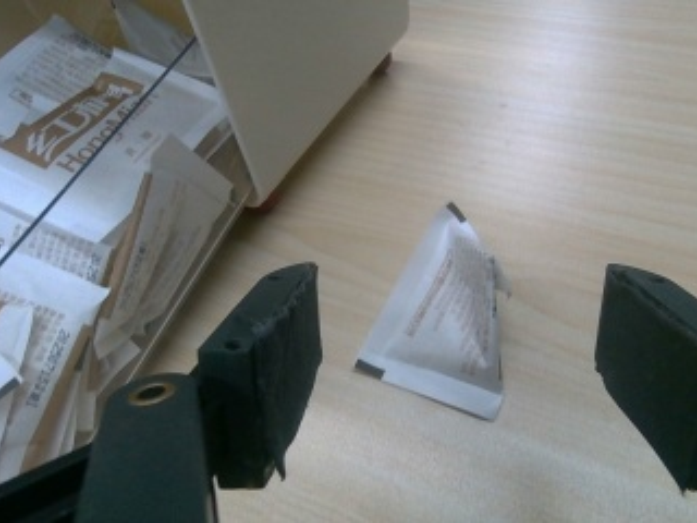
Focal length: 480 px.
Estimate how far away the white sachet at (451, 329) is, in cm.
15.2
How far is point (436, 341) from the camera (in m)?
0.16
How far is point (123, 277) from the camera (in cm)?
13.2
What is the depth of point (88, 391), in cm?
13.3
